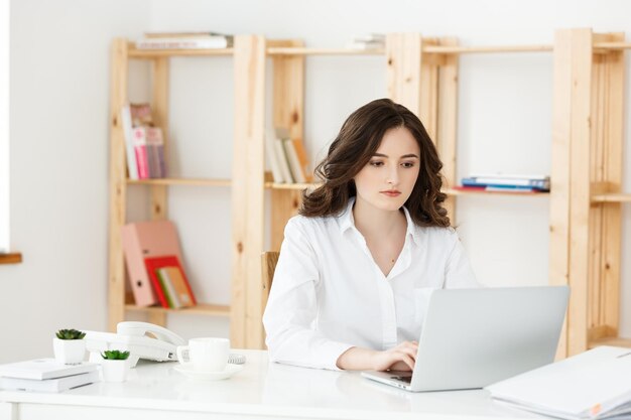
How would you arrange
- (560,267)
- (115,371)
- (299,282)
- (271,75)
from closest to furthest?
(115,371) → (299,282) → (560,267) → (271,75)

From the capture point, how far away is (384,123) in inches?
99.2

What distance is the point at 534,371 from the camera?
1.86 m

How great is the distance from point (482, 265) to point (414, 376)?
8.25ft

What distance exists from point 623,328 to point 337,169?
205 centimetres

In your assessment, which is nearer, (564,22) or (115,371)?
(115,371)

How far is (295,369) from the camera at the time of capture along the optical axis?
2.17 m

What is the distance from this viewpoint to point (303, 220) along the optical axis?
260 centimetres

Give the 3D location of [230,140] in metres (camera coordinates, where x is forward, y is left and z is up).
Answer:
(4.72, 0.40, 0.32)

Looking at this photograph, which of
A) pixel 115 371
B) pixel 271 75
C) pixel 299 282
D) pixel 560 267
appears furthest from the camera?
pixel 271 75

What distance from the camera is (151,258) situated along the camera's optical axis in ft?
15.0

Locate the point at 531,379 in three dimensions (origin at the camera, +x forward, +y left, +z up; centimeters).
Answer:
(181, -39, -30)

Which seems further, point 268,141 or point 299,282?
point 268,141

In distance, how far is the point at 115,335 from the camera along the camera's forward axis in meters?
2.11

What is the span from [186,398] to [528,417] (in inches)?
23.7

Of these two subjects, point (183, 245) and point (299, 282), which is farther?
point (183, 245)

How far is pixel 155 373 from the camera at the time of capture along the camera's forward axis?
6.88 ft

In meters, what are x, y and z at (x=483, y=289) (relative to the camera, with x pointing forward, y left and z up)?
(1.88, -0.31, -0.15)

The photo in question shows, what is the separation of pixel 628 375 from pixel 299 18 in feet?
10.1

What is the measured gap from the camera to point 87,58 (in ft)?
14.4

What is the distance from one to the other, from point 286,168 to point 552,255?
3.88 ft

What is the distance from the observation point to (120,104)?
4.52 m

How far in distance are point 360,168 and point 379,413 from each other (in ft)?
2.99
